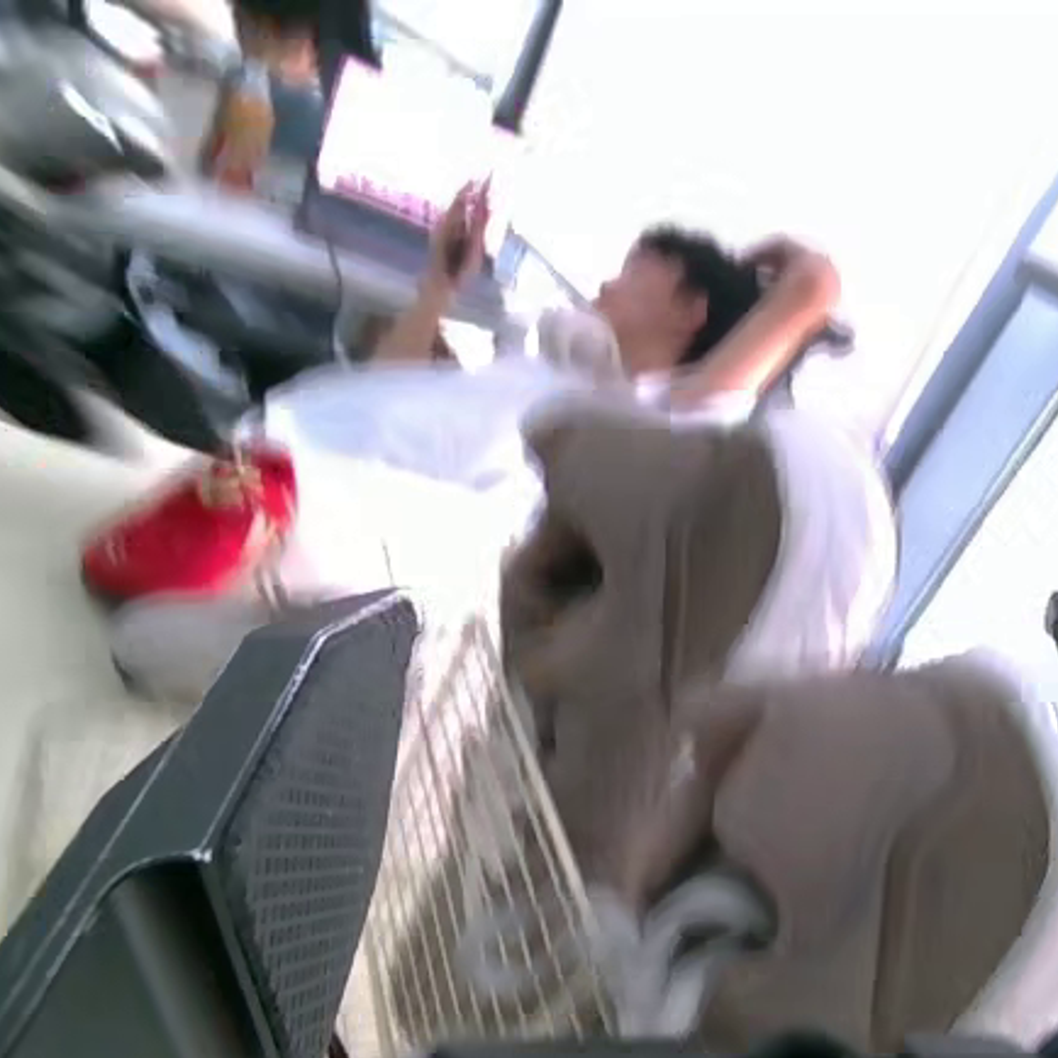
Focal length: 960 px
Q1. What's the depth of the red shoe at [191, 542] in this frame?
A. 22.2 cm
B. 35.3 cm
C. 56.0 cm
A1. C. 56.0 cm

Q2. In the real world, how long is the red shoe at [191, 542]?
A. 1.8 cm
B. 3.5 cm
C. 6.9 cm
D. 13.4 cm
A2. D. 13.4 cm

